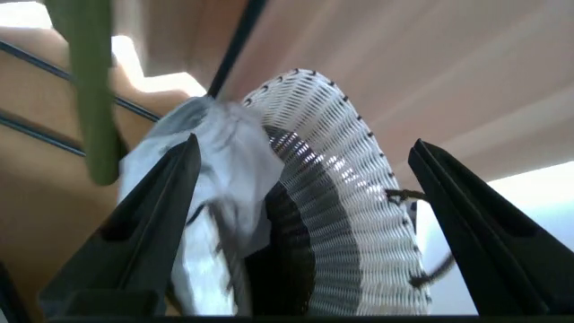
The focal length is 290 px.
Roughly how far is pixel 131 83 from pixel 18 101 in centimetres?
23.4

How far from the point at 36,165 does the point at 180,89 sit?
1.210 ft

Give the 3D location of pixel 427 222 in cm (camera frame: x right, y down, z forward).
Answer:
(47.8, 20.0, 96.8)

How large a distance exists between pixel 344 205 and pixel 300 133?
16.7 centimetres

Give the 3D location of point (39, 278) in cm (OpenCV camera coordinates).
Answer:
(-48.4, 22.9, 56.5)

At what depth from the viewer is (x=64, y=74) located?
2.244ft

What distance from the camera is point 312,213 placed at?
651 mm

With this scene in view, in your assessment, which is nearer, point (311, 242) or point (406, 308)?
point (406, 308)

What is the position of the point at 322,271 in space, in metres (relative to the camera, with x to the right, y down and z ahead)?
(0.084, 0.243, 0.644)

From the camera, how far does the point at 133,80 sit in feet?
2.47

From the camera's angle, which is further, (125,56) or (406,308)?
(125,56)

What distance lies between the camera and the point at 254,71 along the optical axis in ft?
2.40

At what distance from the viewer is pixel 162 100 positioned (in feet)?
2.53

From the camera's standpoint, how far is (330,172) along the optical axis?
22.43 inches

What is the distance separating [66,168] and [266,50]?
0.52m

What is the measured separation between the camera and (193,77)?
815mm

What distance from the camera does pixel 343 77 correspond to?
0.71 meters

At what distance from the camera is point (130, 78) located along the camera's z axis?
2.466 feet

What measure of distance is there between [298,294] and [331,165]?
12.97 inches

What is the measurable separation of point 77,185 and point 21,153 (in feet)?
0.41

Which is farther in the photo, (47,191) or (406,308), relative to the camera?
(47,191)
